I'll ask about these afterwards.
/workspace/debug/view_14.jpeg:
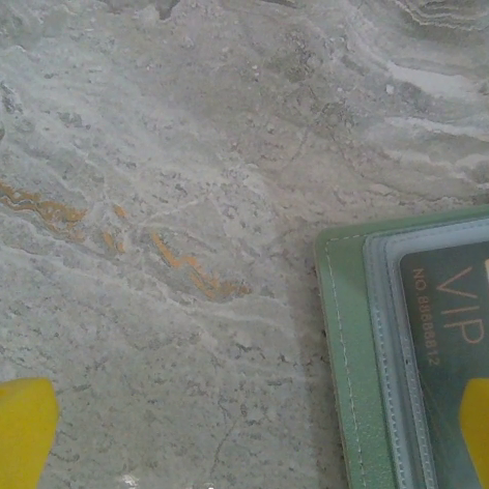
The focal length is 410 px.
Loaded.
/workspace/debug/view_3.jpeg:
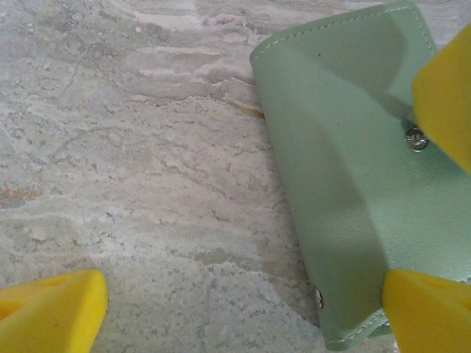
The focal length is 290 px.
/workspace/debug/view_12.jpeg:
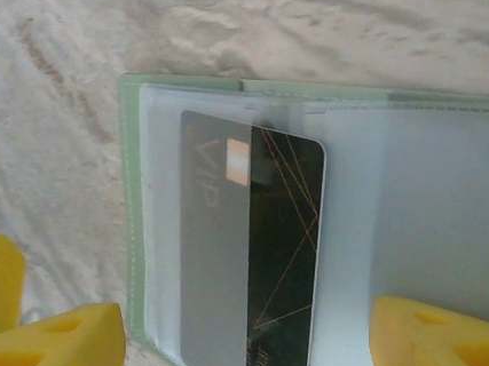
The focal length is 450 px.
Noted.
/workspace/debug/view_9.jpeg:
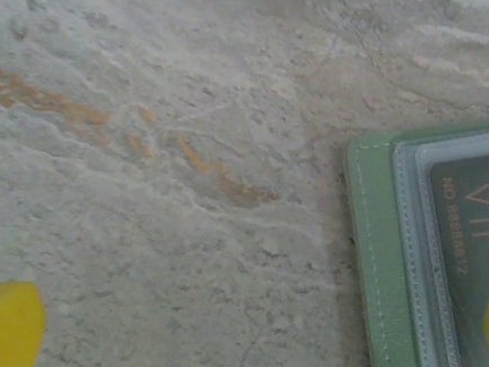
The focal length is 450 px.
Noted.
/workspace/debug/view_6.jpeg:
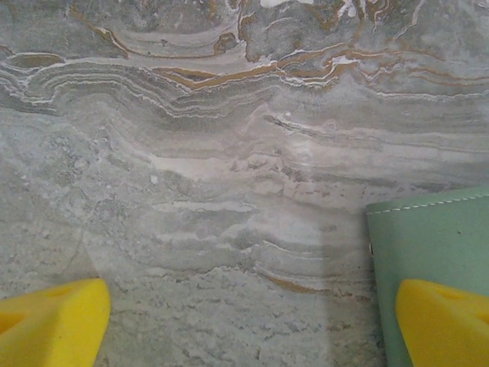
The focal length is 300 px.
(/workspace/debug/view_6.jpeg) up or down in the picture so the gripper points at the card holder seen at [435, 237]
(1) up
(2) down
(1)
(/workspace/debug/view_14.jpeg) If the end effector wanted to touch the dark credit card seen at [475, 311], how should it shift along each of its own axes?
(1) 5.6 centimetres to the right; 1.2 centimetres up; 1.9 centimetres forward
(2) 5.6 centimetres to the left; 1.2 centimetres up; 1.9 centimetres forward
(1)
